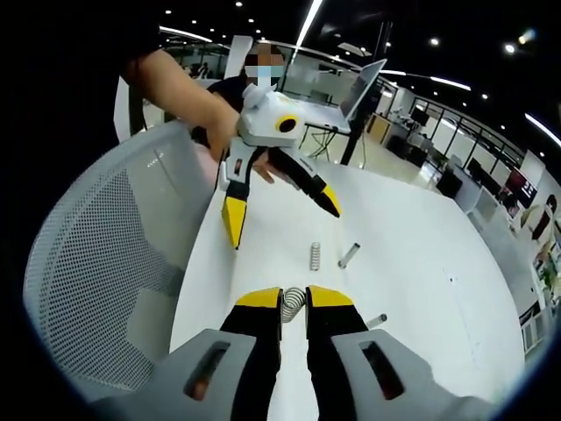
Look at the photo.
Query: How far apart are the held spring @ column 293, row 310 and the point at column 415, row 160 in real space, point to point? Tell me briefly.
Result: Looks like 582.4cm.
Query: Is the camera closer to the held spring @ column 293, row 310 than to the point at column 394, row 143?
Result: yes
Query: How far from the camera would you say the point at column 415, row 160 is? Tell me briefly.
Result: I'd say 437.2cm.
